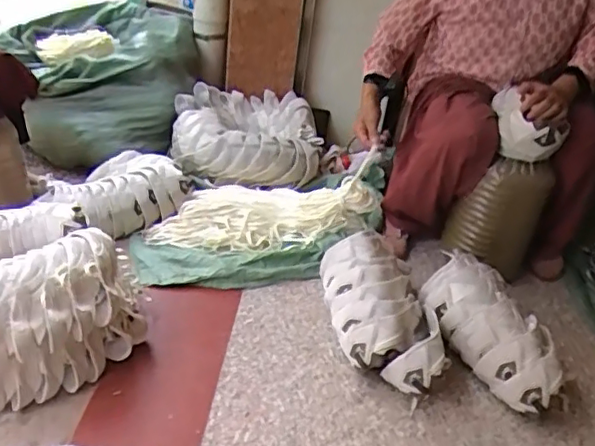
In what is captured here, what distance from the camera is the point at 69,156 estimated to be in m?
2.105

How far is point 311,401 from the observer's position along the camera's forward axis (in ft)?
3.713

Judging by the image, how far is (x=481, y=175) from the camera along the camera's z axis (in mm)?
1340

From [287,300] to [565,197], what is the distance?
26.00 inches

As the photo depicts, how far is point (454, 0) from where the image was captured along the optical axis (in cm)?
132.6

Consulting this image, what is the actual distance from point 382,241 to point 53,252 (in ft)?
2.407

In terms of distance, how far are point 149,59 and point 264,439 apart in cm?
128.4

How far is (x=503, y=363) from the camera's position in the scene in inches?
44.25

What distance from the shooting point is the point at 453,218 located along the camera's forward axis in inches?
58.61

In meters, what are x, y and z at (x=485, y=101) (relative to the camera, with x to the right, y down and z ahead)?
(0.406, -0.263, 1.321)

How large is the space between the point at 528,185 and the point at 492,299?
277mm

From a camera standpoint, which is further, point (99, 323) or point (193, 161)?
point (193, 161)

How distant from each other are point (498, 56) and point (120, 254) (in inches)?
36.99

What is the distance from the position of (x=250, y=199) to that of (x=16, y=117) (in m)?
0.886

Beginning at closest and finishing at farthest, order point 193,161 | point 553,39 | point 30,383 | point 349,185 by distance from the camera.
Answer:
point 30,383
point 553,39
point 349,185
point 193,161

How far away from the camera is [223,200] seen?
1.558m

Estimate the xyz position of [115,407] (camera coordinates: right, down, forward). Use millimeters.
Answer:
(-338, 342, 1095)

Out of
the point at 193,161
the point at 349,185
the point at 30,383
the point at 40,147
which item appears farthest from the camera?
the point at 40,147

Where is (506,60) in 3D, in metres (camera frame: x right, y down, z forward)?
(0.470, -0.366, 1.378)

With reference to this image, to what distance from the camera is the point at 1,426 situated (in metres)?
1.037

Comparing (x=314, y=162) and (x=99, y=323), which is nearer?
(x=99, y=323)

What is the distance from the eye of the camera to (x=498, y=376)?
1.130 m

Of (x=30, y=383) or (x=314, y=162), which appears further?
(x=314, y=162)
